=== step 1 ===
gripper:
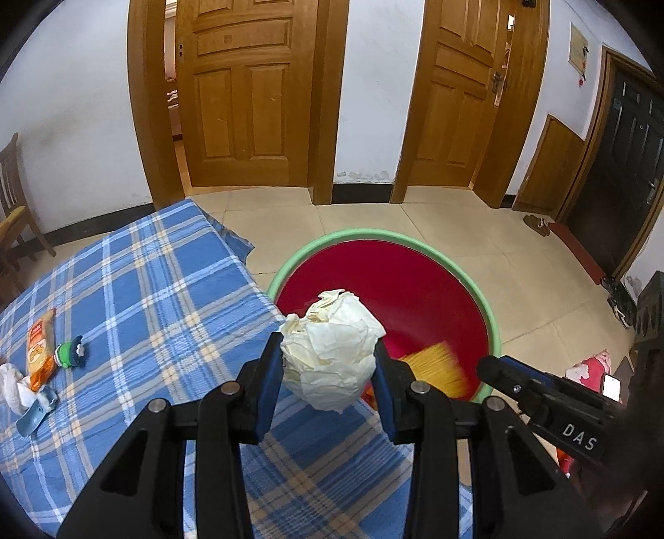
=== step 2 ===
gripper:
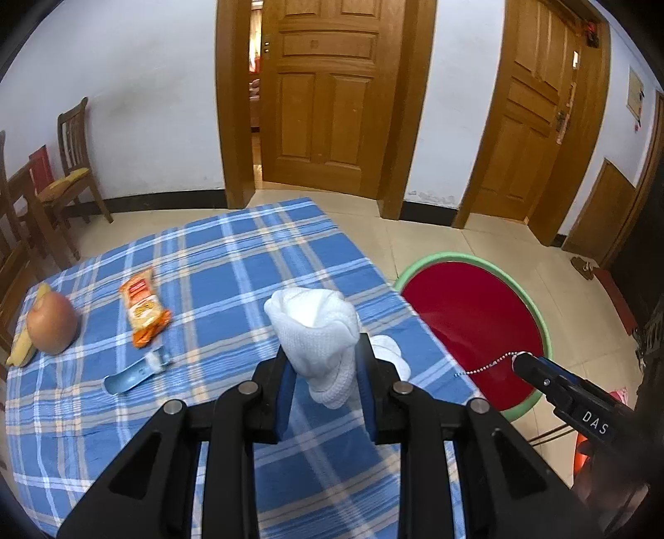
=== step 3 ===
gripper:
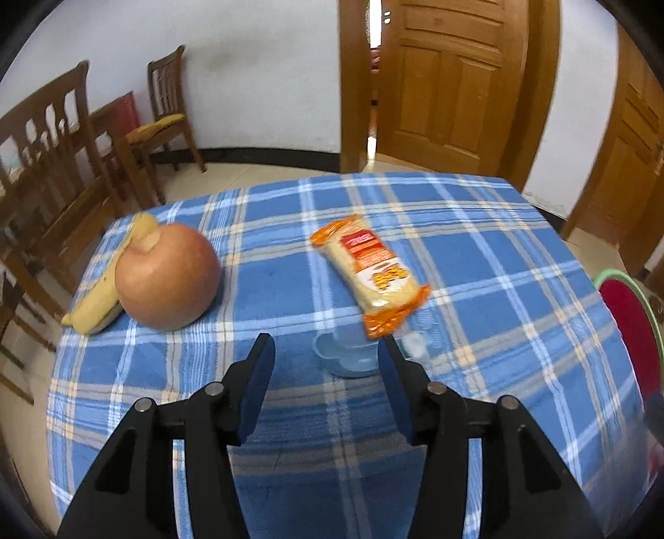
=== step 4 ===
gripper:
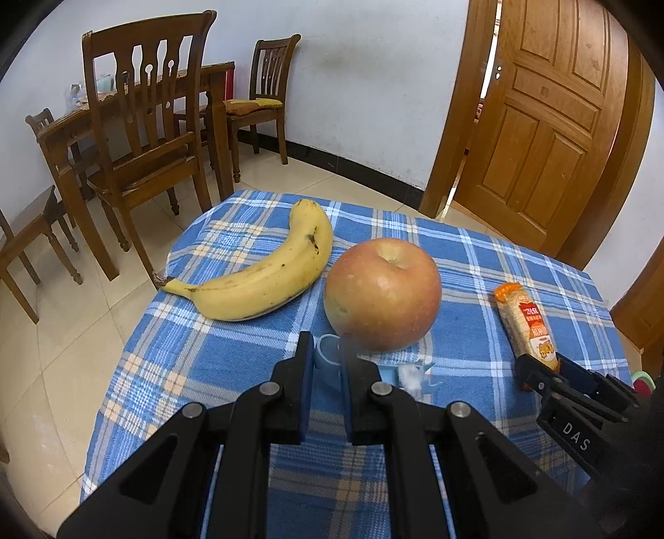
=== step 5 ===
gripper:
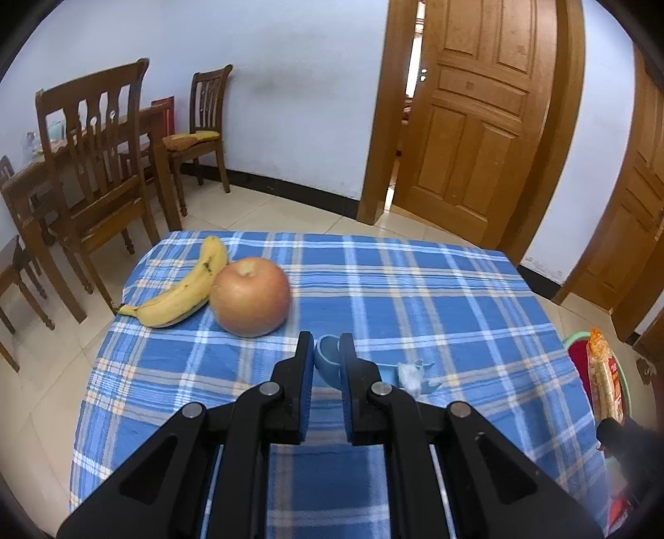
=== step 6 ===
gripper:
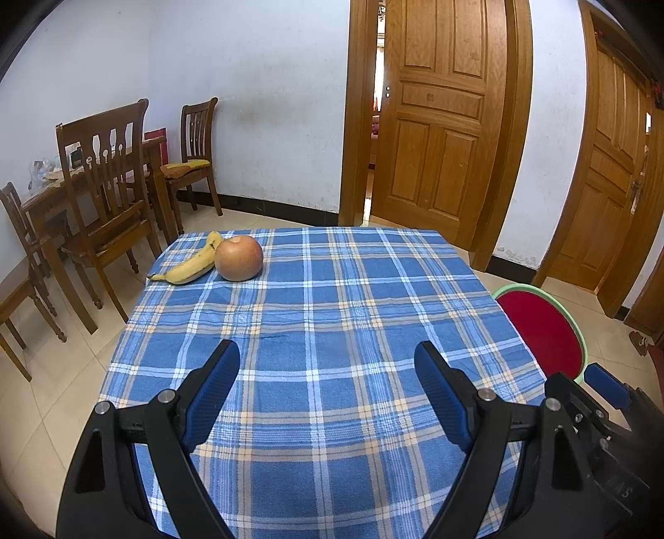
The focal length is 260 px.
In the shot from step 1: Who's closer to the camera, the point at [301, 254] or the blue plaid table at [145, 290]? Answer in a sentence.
In the comparison between the point at [301, 254] and the blue plaid table at [145, 290], the closer to the camera is the blue plaid table at [145, 290].
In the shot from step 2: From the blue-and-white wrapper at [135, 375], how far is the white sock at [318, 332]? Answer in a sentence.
The estimated distance from the white sock at [318, 332] to the blue-and-white wrapper at [135, 375] is 20.4 centimetres.
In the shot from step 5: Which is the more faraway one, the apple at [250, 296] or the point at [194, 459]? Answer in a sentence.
As for the apple at [250, 296] and the point at [194, 459], the farther away is the apple at [250, 296].
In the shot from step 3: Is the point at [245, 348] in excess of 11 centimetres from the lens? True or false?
true
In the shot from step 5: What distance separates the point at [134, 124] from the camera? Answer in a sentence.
Measured from the camera, the point at [134, 124] is 55.4 centimetres away.
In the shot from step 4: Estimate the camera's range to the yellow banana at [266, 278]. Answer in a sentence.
The distance between the lens and the yellow banana at [266, 278] is 15.2 centimetres.
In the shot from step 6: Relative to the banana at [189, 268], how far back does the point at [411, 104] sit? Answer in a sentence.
From the camera, the point at [411, 104] is more distant than the banana at [189, 268] by 94.6 centimetres.
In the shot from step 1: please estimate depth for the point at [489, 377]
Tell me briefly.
The point at [489, 377] is at a depth of 13.6 centimetres.
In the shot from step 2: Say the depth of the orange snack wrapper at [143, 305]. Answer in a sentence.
The orange snack wrapper at [143, 305] appears at a camera distance of 20.3 centimetres.
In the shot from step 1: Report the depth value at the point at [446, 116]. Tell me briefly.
The camera depth at the point at [446, 116] is 130.5 centimetres.
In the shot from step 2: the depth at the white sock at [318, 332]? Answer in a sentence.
The z-distance from the camera to the white sock at [318, 332] is 8.5 centimetres.
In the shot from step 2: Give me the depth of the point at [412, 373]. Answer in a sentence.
Relative to the camera, the point at [412, 373] sits at a depth of 20.2 centimetres.
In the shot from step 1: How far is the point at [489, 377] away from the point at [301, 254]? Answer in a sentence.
In the real scene, the point at [489, 377] and the point at [301, 254] are separated by 21.6 centimetres, point to point.
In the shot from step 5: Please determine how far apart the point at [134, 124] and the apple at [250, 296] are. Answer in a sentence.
Measured in 3D, the distance from the point at [134, 124] to the apple at [250, 296] is 87.3 centimetres.
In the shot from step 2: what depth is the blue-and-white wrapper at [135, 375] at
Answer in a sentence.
The z-distance from the camera to the blue-and-white wrapper at [135, 375] is 16.8 centimetres.
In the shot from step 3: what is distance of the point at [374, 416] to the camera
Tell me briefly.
The point at [374, 416] sits 12.0 centimetres from the camera.
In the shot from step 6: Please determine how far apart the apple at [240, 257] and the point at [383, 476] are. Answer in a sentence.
The 3D distance between the apple at [240, 257] and the point at [383, 476] comes to 30.8 centimetres.
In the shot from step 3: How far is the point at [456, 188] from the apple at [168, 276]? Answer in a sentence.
The actual distance between the point at [456, 188] and the apple at [168, 276] is close to 29.7 centimetres.
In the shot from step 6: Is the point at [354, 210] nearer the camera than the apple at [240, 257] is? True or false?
false
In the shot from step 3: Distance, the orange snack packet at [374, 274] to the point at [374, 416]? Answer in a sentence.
The vector from the orange snack packet at [374, 274] to the point at [374, 416] has a length of 8.4 centimetres.
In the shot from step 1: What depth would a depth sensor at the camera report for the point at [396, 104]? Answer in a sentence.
The distance from the camera to the point at [396, 104] is 100.9 centimetres.
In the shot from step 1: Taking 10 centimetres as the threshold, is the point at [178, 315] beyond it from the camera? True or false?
true
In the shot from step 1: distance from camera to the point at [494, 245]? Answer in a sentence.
The distance between the lens and the point at [494, 245] is 126.9 centimetres.
